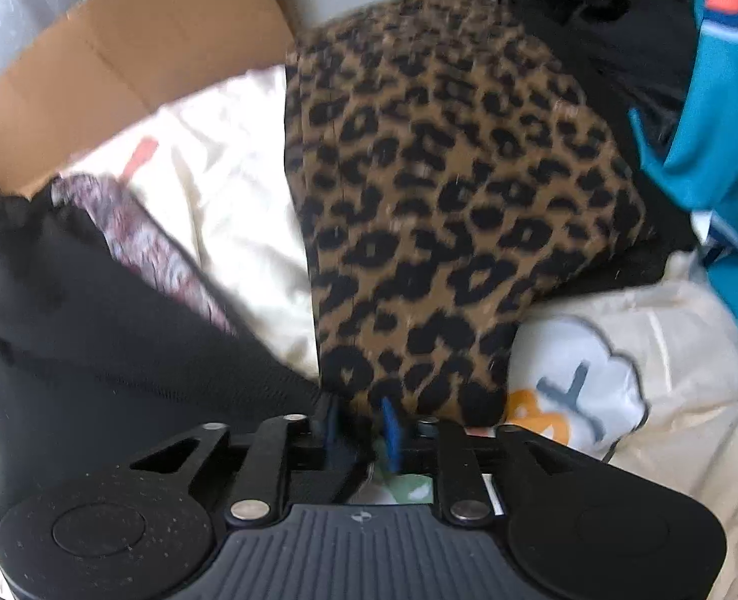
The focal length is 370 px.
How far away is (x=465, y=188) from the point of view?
7.36 inches

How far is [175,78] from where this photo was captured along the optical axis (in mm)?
360

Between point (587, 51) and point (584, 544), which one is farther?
point (587, 51)

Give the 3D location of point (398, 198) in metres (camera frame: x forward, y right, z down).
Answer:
(0.191, 0.015, -0.053)

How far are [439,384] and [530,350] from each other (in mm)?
55

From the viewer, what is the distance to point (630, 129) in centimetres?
20.9

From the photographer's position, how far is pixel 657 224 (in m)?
0.183

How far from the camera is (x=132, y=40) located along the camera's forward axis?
288mm

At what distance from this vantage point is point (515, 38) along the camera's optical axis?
8.81 inches

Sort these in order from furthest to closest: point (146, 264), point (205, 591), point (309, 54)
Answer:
point (146, 264) > point (309, 54) > point (205, 591)

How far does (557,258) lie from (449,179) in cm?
6.9

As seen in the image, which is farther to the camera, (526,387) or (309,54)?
(309,54)

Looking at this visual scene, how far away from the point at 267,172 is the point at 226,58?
8.01 inches

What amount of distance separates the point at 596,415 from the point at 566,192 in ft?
0.399

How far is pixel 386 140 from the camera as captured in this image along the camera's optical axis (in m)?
0.192

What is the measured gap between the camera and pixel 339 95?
0.206 meters

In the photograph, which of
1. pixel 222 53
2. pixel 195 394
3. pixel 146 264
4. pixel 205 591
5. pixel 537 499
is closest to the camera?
pixel 205 591

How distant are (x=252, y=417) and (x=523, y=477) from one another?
131 mm

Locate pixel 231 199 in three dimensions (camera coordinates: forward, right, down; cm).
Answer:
(27.9, -10.9, -8.1)

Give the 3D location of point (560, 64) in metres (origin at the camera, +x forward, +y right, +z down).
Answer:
(0.211, 0.141, -0.175)

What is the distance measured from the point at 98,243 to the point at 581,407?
40.7 cm

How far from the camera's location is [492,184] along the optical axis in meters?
0.186

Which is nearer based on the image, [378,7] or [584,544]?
[584,544]
